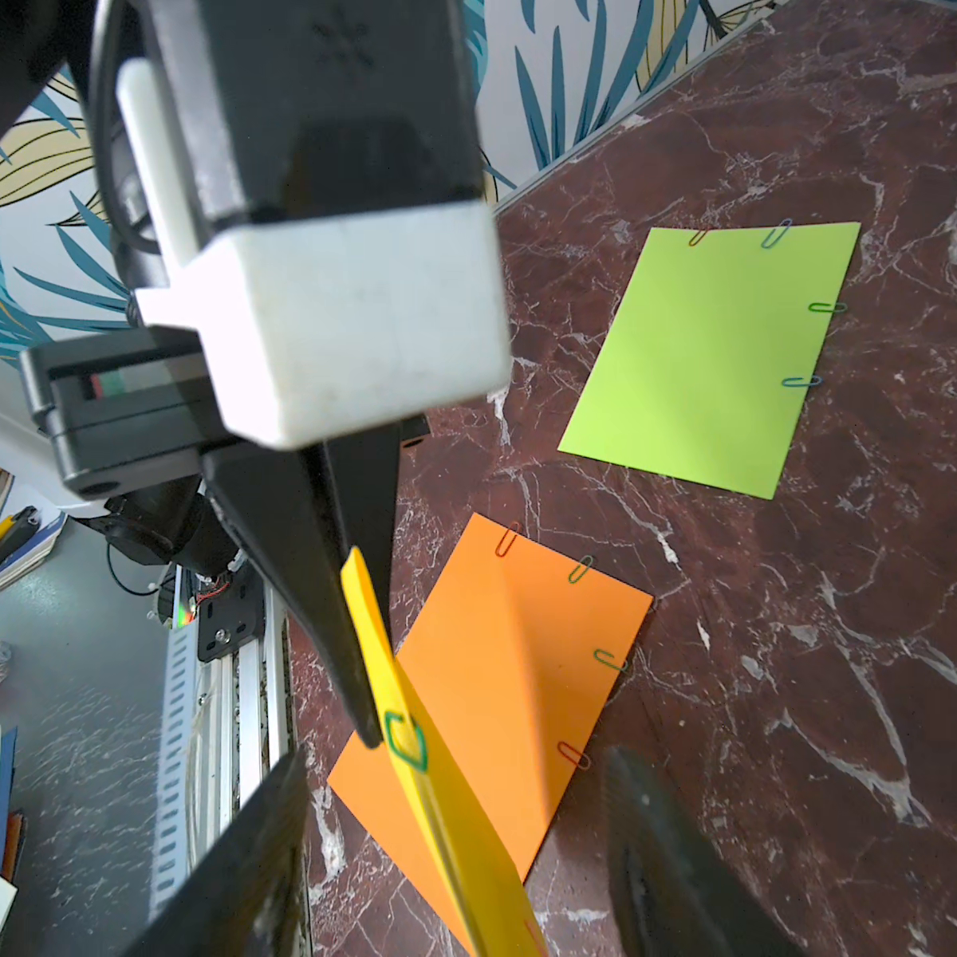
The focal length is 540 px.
Teleop check — nudging the hand 0.5 meters forward, would it still be short of the lime green document? Yes or no? no
How far ahead, along the approach direction, is the green paperclip from the gripper fingers? 0.016 meters
Find the left/right offset of the green paperclip relative to the tips of the gripper. 0.011 meters to the left
Is the lime green document rightward of where the gripper currently is? Yes or no? yes
